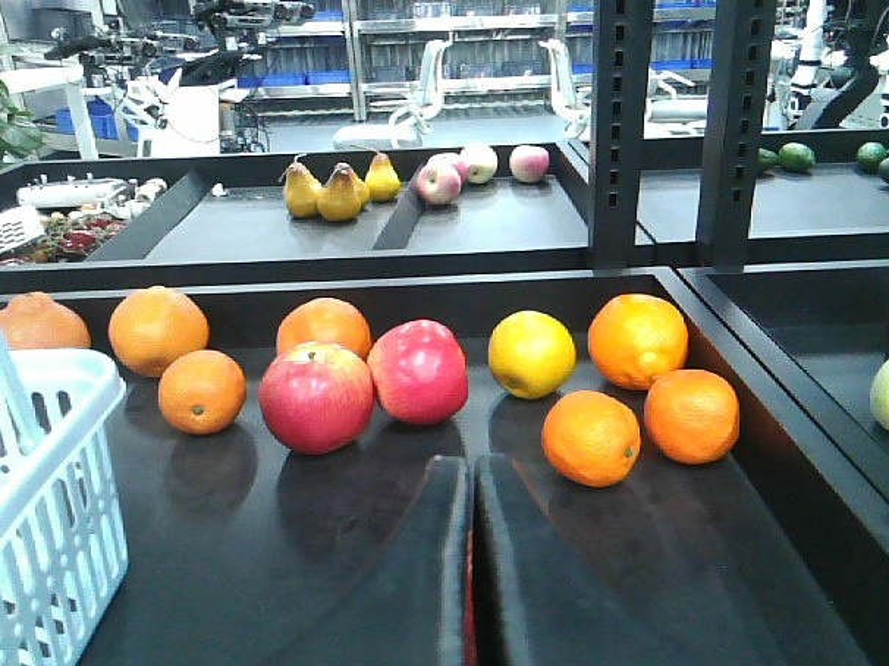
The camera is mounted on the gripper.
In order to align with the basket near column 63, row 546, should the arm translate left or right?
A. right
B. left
B
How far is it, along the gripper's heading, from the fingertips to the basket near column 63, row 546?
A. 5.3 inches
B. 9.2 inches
B
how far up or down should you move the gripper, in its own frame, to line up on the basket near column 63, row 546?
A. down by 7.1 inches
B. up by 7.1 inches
A
